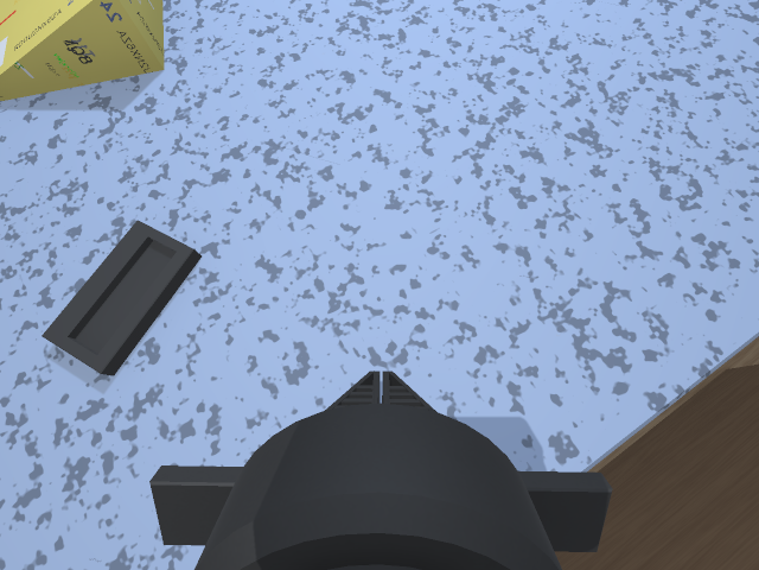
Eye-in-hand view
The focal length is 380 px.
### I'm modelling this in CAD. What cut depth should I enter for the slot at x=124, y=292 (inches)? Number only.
0.2

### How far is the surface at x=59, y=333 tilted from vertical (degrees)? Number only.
90

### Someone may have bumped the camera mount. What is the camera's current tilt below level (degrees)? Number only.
70

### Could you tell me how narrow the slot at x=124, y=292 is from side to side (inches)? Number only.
0.8

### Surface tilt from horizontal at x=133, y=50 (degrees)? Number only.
90

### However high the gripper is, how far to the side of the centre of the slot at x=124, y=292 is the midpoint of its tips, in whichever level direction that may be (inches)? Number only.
5.3

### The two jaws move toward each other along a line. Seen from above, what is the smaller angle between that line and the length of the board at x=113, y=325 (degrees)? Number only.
63

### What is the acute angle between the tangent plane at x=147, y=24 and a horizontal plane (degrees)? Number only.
90

